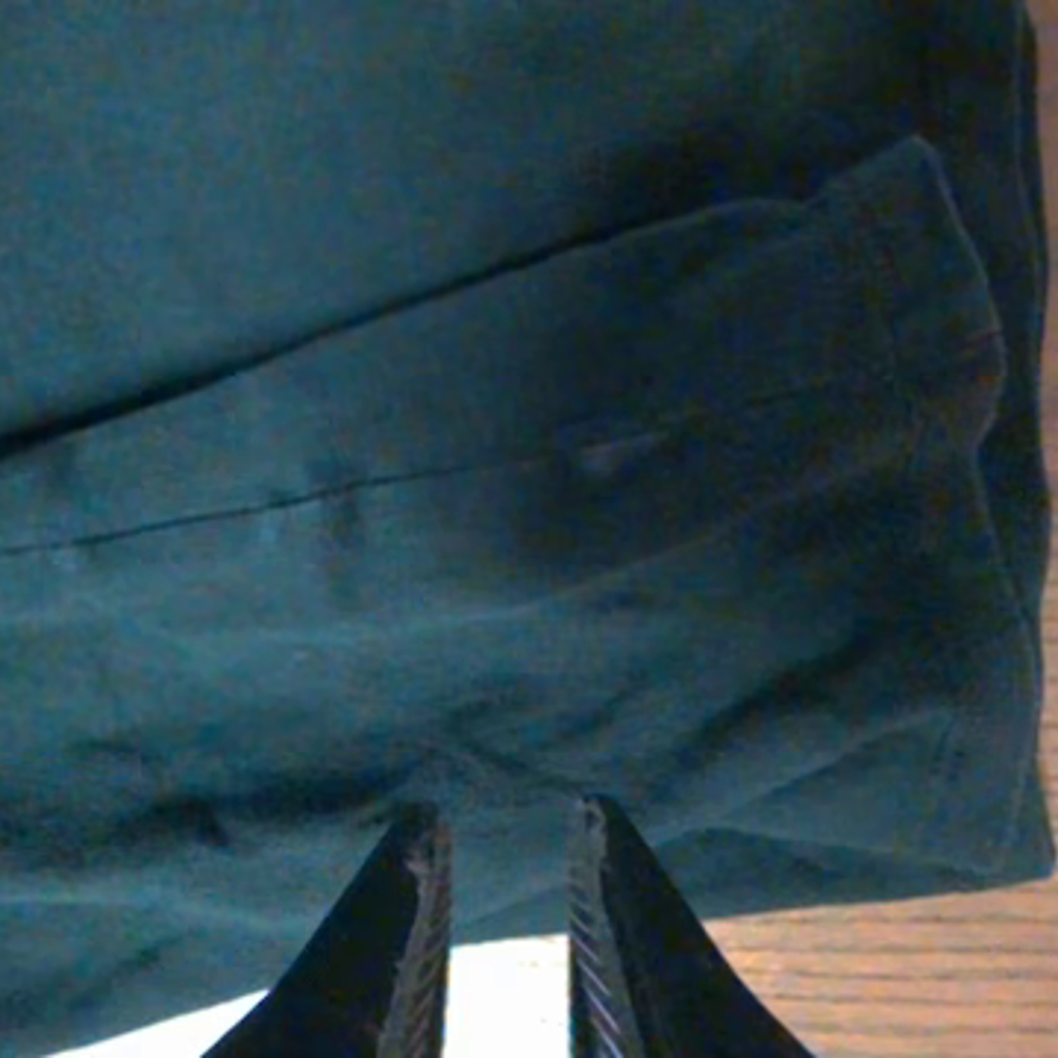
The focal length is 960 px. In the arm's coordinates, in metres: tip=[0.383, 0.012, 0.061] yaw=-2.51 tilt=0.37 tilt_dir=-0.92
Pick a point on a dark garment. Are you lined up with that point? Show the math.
Dark garment: at (304, 412)
Spot straight below the gripper: (514, 692)
Offset right in the image ≈ -0.037 m
Offset up in the image ≈ 0.049 m
Image right, in the arm's axes = (cos(yaw), sin(yaw)) = (cos(-2.51), sin(-2.51)) = (-0.807, -0.590)
Image up, in the arm's axes = (-sin(yaw), cos(yaw)) = (0.590, -0.807)
Move = offset right × image right + offset up × image up = -0.037 × (-0.807, -0.590) + 0.049 × (0.590, -0.807) = (0.059, -0.018) m
New position = tip + move = (0.383, 0.012) + (0.059, -0.018) = (0.442, -0.006) m
Length of the move = √(0.059² + (-0.018)²) = 0.062 m
Lined up (within 0.02 m)? 0.062 ≥ 0.02, so no
